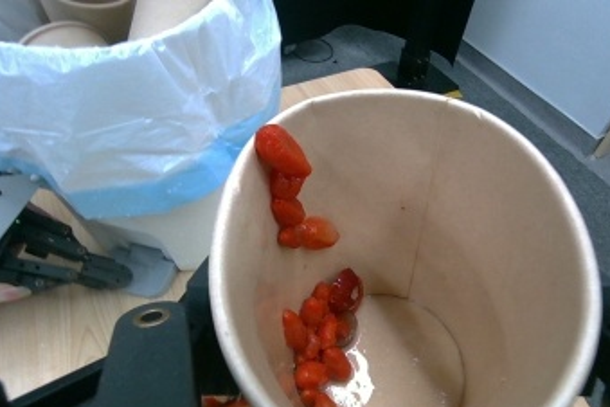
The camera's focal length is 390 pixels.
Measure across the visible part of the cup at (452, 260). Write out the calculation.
Physical size ≈ 7.1 cm
Edges: (211, 260), (596, 260)
Size in pixels = 596 - 211 = 385 px
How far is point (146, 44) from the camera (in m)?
0.211
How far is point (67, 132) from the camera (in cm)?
22.0
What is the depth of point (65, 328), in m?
0.352
